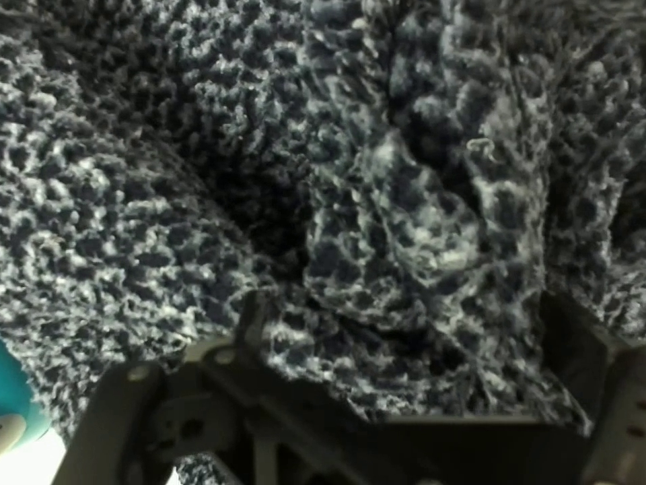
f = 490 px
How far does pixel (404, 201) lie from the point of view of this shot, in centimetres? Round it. Approximately 16 centimeters
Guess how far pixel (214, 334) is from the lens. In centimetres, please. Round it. Approximately 19 centimeters
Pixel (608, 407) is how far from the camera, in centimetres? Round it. Approximately 9 centimeters
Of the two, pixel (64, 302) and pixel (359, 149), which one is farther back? Pixel (64, 302)
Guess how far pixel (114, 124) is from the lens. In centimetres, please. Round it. Approximately 20 centimeters
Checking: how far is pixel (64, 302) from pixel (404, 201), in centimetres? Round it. Approximately 15 centimeters
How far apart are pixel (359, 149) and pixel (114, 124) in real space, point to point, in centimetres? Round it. Approximately 11 centimeters
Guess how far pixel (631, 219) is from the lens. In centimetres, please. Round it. Approximately 20 centimeters
